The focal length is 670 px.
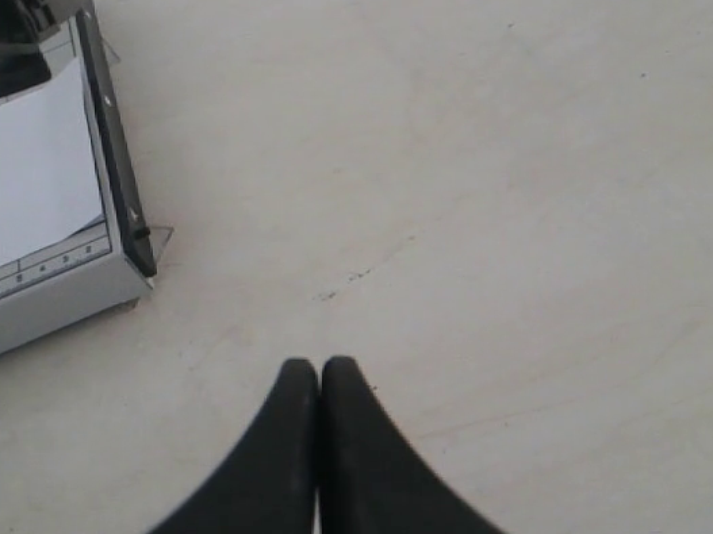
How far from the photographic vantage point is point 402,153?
1.040ft

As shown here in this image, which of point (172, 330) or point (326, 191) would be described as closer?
point (172, 330)

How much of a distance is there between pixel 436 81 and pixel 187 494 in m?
0.222

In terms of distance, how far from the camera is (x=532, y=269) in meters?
0.275

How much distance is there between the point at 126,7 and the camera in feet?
1.377

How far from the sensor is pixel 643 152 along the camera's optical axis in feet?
0.967

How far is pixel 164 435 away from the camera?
0.876ft

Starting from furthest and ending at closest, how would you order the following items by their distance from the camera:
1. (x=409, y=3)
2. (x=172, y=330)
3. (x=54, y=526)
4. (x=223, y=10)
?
(x=223, y=10)
(x=409, y=3)
(x=172, y=330)
(x=54, y=526)

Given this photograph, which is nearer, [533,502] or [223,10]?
[533,502]

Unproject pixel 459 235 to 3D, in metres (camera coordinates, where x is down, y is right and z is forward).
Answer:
(-0.013, 0.044, 0.289)

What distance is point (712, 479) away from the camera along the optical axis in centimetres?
22.9

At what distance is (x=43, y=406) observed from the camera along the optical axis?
0.283 metres

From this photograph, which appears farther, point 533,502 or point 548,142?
point 548,142

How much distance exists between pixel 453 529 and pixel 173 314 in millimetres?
241

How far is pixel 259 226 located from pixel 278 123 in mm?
64

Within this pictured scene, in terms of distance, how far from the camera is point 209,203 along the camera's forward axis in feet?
1.059

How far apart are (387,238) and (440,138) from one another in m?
0.060

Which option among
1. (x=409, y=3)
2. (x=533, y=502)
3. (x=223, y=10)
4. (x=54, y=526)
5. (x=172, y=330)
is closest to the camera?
(x=533, y=502)

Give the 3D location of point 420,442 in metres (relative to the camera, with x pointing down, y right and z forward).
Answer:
(0.063, 0.023, 0.249)

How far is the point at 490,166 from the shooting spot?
30.4 cm

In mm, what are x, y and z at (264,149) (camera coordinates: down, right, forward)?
(-60, -47, 334)

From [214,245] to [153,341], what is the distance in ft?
0.169

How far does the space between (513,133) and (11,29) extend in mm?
212
